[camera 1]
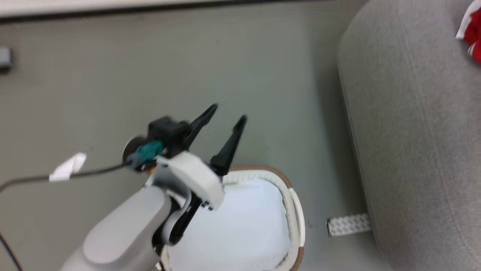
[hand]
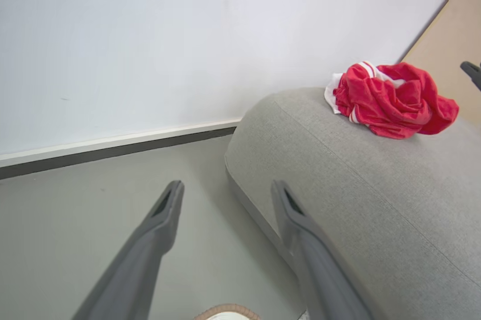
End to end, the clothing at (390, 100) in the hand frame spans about 218 millimeters.
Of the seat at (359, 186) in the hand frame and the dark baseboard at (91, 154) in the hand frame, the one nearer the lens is the seat.
